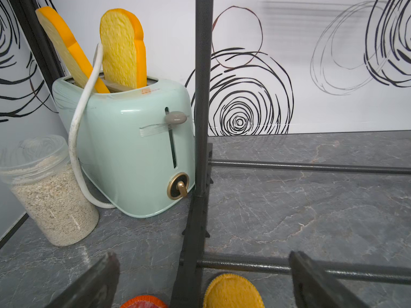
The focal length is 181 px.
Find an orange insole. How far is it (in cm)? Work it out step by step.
Pixel: (233, 296)
Edge pixels: (204, 295), (260, 295)
Apparent size = 260 - 204 = 56 px
Physical size: about 5.7 cm
Depth = focal length * physical size / apparent size = 181 * 5.7 / 56 = 18.4 cm
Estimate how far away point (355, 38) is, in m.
0.435
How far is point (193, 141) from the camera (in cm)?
25.4
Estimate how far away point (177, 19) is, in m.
0.394
